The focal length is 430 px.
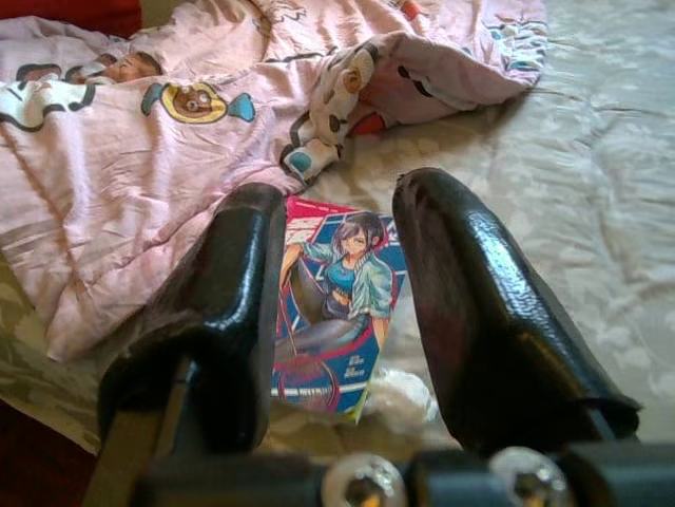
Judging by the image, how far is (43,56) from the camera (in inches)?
23.81

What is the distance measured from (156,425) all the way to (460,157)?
51.2 centimetres

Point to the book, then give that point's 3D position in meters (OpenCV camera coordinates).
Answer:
[327, 311], at (-0.006, 0.050, 0.354)

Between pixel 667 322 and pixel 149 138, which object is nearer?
pixel 667 322

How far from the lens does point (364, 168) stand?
502mm

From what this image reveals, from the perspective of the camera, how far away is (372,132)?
549 mm

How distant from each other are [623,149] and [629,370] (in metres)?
0.332

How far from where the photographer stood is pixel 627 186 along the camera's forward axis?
48.7 cm

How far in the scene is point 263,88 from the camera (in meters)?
0.534

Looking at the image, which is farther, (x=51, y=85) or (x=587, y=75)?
(x=587, y=75)

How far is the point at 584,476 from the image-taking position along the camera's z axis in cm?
5.3

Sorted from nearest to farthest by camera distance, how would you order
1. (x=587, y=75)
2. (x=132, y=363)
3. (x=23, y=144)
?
(x=132, y=363)
(x=23, y=144)
(x=587, y=75)

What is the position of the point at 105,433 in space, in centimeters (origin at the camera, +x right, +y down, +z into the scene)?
(-3.6, 2.9, 6.7)

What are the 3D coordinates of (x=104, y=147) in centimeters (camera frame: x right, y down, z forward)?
(-24.6, -11.1, 45.4)

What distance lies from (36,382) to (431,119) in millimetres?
551

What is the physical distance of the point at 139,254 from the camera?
380mm

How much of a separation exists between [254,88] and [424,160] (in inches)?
9.04

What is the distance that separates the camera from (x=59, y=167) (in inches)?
16.58
